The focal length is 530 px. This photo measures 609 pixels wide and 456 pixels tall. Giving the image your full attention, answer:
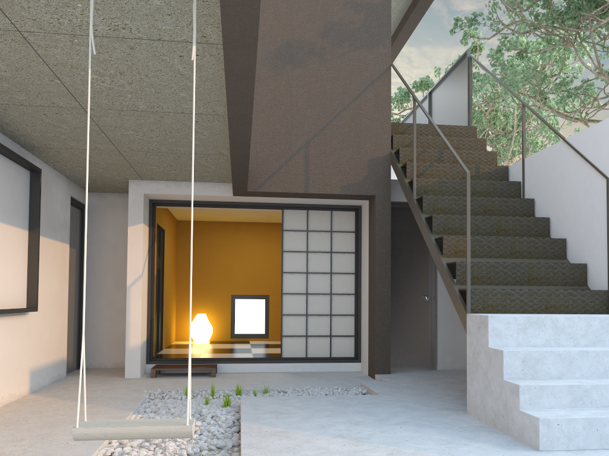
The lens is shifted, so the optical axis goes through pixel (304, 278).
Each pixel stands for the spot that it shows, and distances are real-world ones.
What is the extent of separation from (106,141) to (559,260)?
3.95 metres

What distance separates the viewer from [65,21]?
245cm

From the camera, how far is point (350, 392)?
4.86 meters

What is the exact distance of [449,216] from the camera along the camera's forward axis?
15.3 feet

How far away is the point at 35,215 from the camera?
4.68 metres

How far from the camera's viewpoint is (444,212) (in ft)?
16.1

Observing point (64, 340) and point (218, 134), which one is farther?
point (64, 340)

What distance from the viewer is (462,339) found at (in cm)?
621

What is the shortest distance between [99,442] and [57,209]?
310 cm

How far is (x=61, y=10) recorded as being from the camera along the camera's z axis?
236cm

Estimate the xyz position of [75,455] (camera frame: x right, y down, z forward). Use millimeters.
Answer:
(-1287, 1004, 2954)

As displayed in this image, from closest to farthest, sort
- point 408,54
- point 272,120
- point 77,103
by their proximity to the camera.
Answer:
1. point 77,103
2. point 272,120
3. point 408,54

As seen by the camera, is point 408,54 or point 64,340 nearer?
point 64,340

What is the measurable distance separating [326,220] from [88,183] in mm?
2825

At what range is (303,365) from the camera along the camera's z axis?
634 centimetres

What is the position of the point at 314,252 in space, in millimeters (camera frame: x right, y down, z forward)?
(122, -309, 6512)

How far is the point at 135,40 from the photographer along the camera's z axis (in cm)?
263

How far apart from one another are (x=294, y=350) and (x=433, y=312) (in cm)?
173

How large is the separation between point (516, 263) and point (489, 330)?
3.03 ft

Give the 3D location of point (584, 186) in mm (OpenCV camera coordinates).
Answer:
(2302, -753, 4320)

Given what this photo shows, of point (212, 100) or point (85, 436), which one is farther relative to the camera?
point (212, 100)

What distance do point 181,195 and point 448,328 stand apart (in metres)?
3.45

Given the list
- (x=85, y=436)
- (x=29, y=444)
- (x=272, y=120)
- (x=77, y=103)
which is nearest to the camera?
(x=85, y=436)
